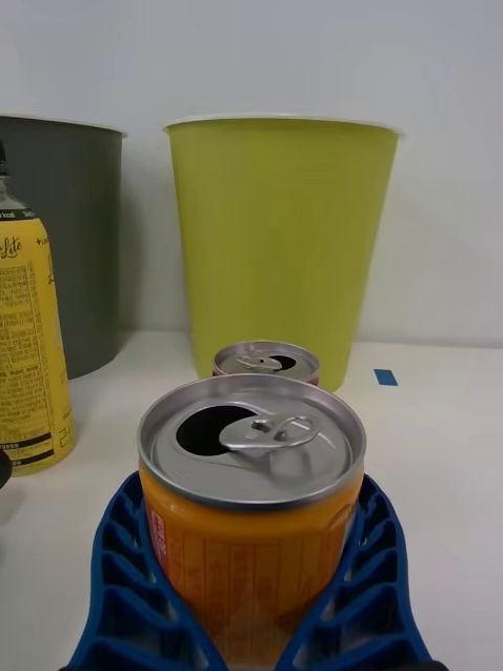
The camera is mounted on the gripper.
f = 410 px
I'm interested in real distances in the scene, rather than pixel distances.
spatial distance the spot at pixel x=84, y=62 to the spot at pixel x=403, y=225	38.4 centimetres
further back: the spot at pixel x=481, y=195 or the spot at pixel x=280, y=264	the spot at pixel x=481, y=195
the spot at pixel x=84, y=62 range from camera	42.4 centimetres
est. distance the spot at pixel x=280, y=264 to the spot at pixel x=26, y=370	19.1 centimetres
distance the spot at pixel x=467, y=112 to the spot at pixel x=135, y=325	44.9 centimetres
